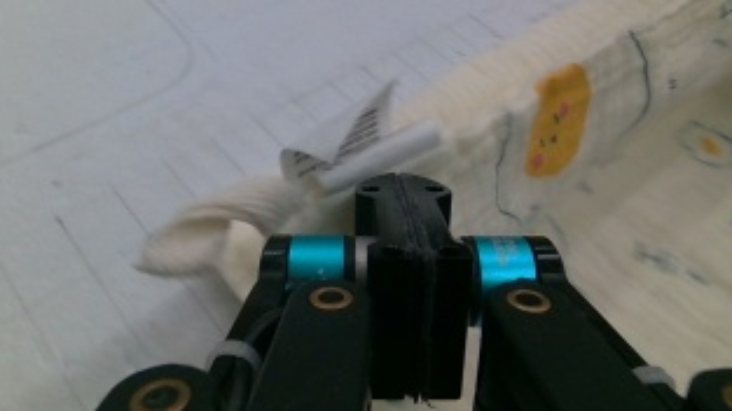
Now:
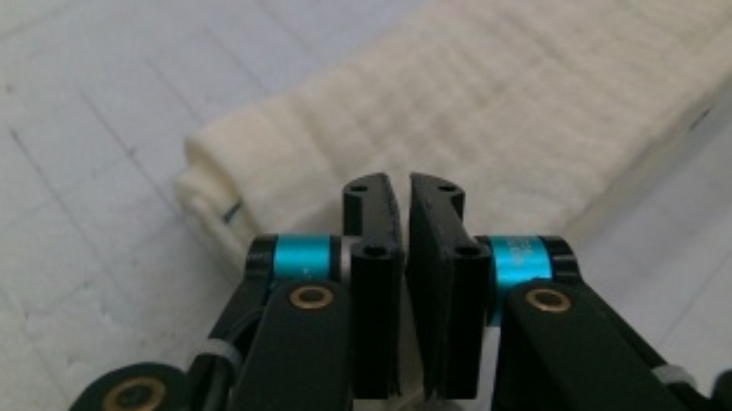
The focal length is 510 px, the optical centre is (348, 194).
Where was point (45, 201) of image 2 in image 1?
[83, 275]
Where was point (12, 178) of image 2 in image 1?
[57, 255]
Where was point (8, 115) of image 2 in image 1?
[54, 205]
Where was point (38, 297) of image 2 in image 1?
[75, 351]
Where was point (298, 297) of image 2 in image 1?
on the gripper
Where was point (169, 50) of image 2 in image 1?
[183, 155]
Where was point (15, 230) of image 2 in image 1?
[58, 297]
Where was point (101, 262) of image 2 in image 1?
[126, 324]
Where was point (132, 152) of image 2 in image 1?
[152, 237]
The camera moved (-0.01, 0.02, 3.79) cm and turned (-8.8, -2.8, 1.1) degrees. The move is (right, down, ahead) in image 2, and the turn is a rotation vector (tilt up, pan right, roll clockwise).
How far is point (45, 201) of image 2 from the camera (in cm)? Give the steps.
Same point in image 1: (83, 275)
Lens distortion: small
Corrected for the turn = (83, 275) rotated by (8.8, 2.8, -1.1) degrees = (118, 200)
Shift in x = 118 - 45 = 73 px
Pixels from centre = 118 - 348 = -230 px
Depth = (focal length * move right - pixels from centre * move ahead) / shift = (510 * (-0.01) - (-230) * 3.79) / 73 = (-5.1 - (-871.7)) / 73 = 866.6 / 73 = 11.9 cm
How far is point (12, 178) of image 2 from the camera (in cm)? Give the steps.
Same point in image 1: (57, 255)
Lens distortion: small
Corrected for the turn = (57, 255) rotated by (8.8, 2.8, -1.1) degrees = (92, 181)
Shift in x = 92 - 12 = 80 px
Pixels from centre = 92 - 348 = -256 px
Depth = (focal length * move right - pixels from centre * move ahead) / shift = (510 * (-0.01) - (-256) * 3.79) / 80 = (-5.1 - (-970.24)) / 80 = 965.14 / 80 = 12.1 cm
